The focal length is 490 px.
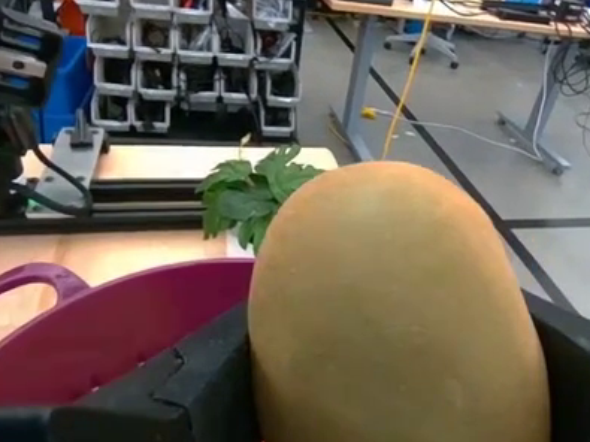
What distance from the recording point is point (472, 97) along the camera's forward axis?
11.335 ft

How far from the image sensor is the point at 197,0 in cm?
193.0

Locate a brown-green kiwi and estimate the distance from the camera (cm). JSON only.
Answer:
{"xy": [390, 324], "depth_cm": 7.2}

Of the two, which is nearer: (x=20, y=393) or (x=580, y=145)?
(x=20, y=393)

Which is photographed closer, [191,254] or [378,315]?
[378,315]

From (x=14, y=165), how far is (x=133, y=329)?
399 millimetres

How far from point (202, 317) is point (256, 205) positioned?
0.747ft

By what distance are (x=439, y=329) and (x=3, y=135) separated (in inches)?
18.82

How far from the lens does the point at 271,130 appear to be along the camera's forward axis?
2218 millimetres

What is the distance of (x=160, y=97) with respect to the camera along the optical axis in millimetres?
2051

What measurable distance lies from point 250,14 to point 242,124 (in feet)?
1.570

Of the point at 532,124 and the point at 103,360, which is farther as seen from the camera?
the point at 532,124

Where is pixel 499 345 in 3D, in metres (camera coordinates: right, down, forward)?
(0.031, 0.019, 0.071)

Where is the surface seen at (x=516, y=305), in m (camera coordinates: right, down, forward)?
(0.037, 0.014, 0.077)

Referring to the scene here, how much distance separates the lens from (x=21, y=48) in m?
0.307

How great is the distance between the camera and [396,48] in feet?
13.741

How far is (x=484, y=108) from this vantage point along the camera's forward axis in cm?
331.9

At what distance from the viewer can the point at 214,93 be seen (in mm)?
2104
